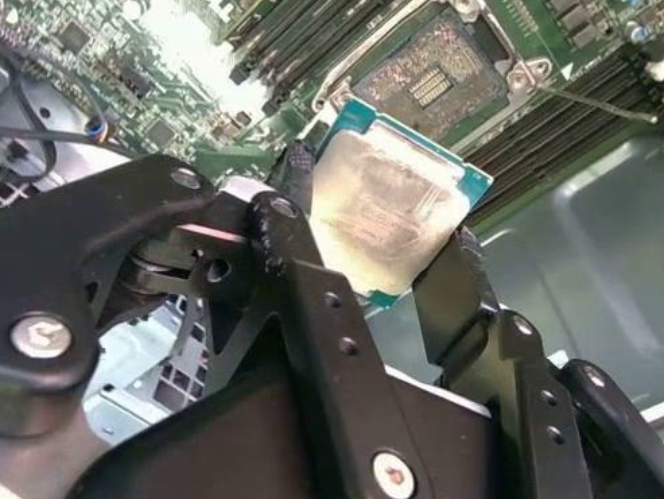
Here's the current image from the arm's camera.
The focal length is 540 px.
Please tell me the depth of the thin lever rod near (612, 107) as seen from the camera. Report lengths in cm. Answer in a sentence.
The distance from the camera to the thin lever rod near (612, 107) is 26 cm.
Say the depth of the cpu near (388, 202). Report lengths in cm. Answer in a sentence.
The range from the camera to the cpu near (388, 202) is 14 cm.
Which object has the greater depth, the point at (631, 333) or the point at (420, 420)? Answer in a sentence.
Of the point at (631, 333) and the point at (420, 420), the more distant from the viewpoint is the point at (631, 333).
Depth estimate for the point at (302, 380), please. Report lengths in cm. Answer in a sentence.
The estimated depth of the point at (302, 380) from the camera is 7 cm.
